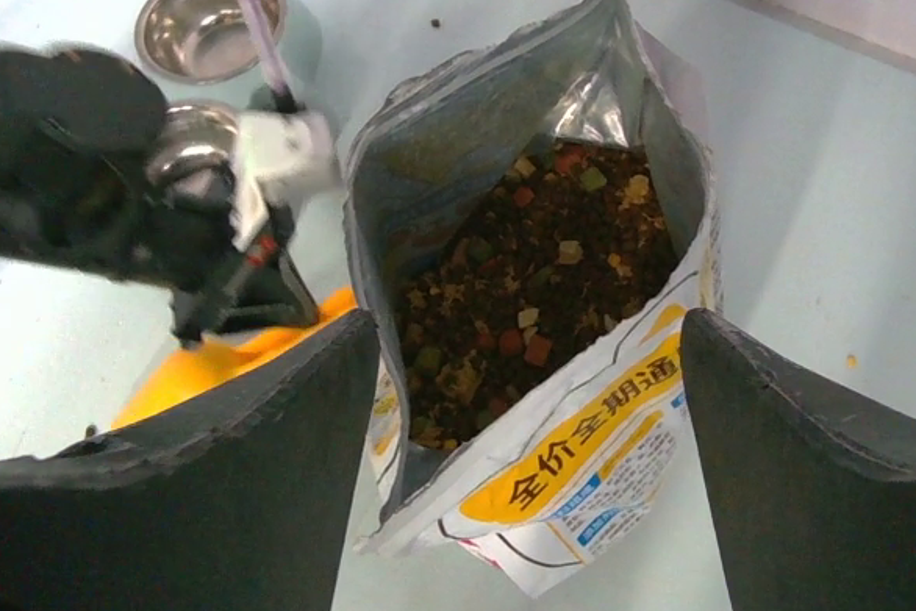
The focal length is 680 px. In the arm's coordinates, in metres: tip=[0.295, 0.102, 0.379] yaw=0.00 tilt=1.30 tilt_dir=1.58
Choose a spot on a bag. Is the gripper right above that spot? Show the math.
Bag: at (540, 491)
Where the gripper would land: (534, 393)
Error right in the image ≈ 0.001 m
Error up in the image ≈ -0.027 m
Image right, in the arm's axes = (cos(yaw), sin(yaw)) = (cos(0.00), sin(0.00)) = (1.000, 0.000)
Image up, in the arm's axes = (-sin(yaw), cos(yaw)) = (0.000, 1.000)
Move = error right × image right + error up × image up = 0.001 × (1.000, 0.000) + (-0.027) × (0.000, 1.000) = (0.001, -0.027) m
New position = tip + move = (0.295, 0.102) + (0.001, -0.027) = (0.296, 0.075) m
Distance to move = √(0.001² + (-0.027)²) = 0.027 m
Lined up (within 0.02 m)? 0.027 ≥ 0.02, so no
